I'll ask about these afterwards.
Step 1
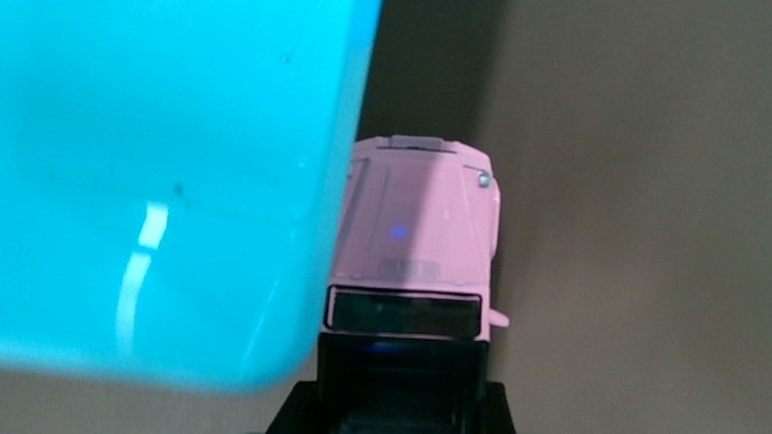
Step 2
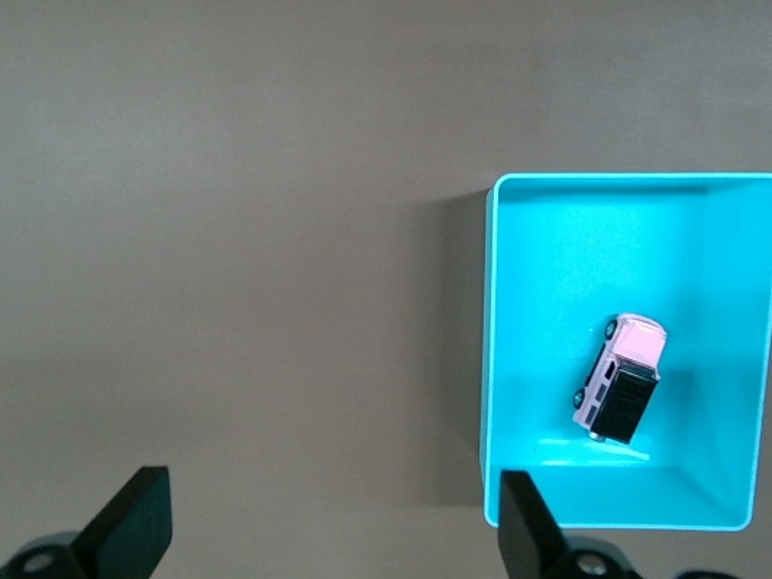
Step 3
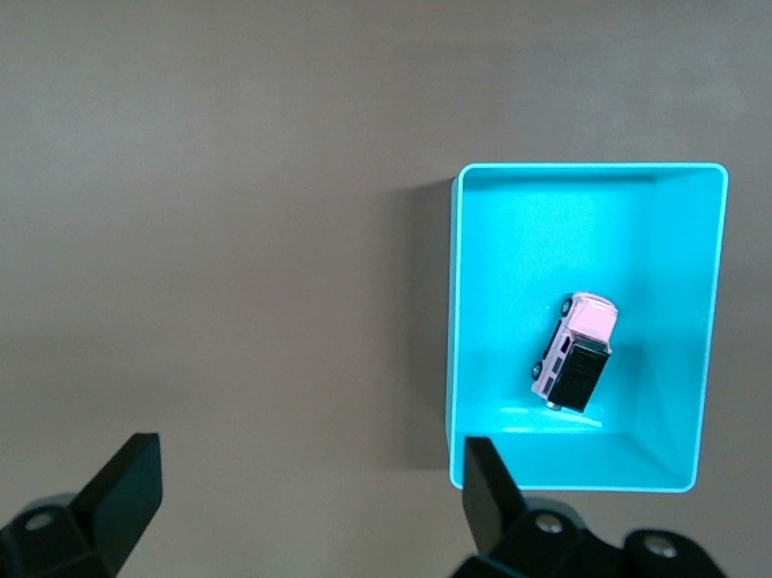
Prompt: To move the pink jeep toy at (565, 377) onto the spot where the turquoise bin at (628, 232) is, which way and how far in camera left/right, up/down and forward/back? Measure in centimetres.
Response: right 7.7, up 15.2, forward 2.1

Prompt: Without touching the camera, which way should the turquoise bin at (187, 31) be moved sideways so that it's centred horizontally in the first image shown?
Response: right

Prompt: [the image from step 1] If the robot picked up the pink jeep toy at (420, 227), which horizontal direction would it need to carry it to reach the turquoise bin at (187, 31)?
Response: left

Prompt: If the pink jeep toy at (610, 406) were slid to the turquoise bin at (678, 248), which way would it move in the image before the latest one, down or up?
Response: up

